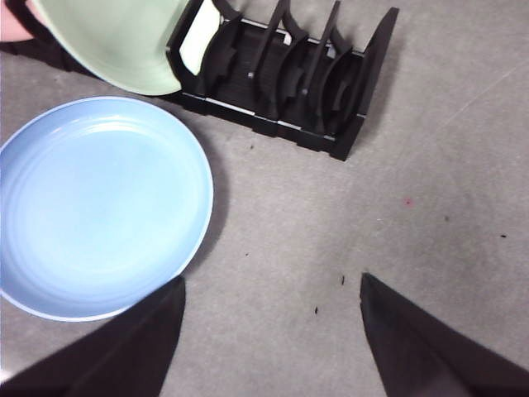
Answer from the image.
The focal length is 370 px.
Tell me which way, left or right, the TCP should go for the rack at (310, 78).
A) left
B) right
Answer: B
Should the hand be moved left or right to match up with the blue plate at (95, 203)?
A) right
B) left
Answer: B
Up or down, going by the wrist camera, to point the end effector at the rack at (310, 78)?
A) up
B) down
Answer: A
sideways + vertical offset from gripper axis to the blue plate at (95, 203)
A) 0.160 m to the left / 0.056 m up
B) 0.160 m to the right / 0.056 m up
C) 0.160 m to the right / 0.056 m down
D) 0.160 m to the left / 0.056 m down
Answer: D
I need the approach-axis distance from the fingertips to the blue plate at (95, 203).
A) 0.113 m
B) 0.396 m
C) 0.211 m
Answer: C
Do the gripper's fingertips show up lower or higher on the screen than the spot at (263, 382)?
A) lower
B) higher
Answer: B
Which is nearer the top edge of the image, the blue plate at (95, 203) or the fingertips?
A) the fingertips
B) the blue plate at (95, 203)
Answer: B
